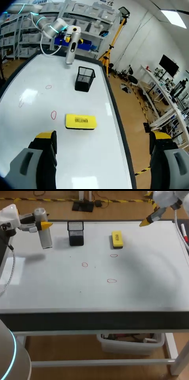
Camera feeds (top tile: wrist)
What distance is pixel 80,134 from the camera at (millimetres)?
262 mm
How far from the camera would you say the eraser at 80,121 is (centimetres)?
27.1 cm
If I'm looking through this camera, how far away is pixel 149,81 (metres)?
3.215 m
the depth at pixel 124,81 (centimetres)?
249.0 cm
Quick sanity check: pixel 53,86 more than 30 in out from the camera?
no
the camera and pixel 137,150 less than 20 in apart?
no
